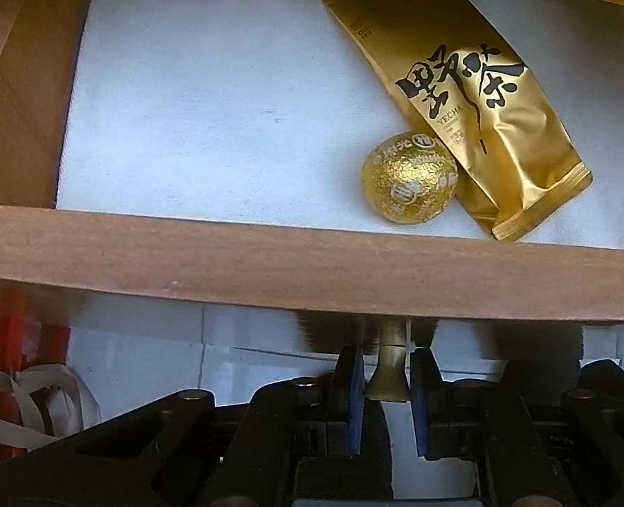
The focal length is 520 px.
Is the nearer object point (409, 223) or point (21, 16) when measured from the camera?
point (21, 16)

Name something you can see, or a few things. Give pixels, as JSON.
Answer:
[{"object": "drawer knob", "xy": [389, 370]}]

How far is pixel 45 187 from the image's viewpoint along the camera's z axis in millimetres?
188

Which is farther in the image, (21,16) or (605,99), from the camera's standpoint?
(605,99)

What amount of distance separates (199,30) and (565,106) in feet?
0.547

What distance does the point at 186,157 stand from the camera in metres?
0.206

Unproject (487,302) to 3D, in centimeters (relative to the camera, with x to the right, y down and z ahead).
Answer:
(2.8, 0.8, 7.9)

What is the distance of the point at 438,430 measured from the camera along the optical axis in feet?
0.300

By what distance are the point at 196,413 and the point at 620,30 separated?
0.239 m

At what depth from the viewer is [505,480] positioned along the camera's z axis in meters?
0.065

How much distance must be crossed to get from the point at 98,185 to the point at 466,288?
0.555ft

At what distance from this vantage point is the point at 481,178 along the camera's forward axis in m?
0.191

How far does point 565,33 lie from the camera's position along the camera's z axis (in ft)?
0.686

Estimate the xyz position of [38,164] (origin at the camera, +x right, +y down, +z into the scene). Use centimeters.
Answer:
(-10.9, -3.3, 18.1)

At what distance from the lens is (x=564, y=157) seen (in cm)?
17.9

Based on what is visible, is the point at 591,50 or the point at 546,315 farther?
the point at 591,50

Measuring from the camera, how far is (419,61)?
199 mm

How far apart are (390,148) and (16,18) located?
15.2 centimetres
